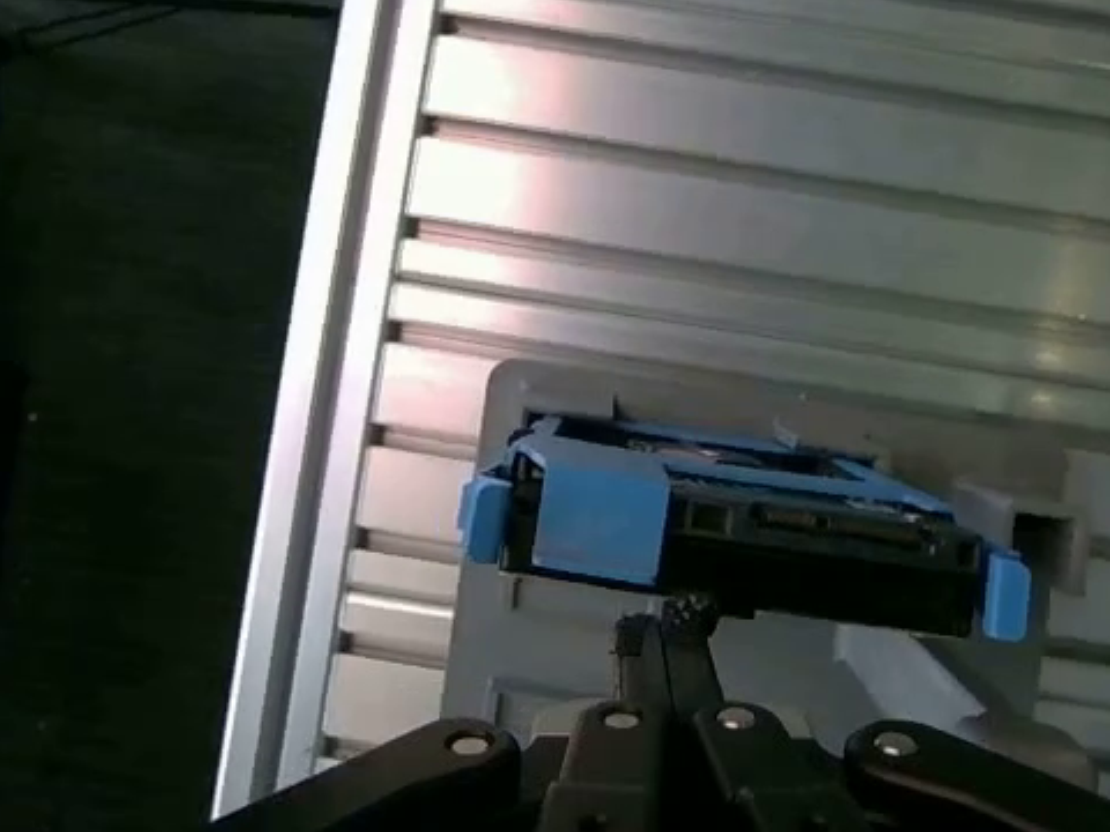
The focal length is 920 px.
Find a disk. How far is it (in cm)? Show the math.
Position in the image: (745, 518)
Endpoints: (465, 485), (1028, 570)
Span in the image = sqrt((1028 - 465)^2 + (570 - 485)^2) = 569 px
True span: about 11.4 cm
Distance from the camera = focal length * true span / span in the image = 920 * 11.4 / 569 = 18.4 cm
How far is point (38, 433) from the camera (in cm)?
116.3
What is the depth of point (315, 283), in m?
0.35
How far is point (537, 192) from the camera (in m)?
0.35
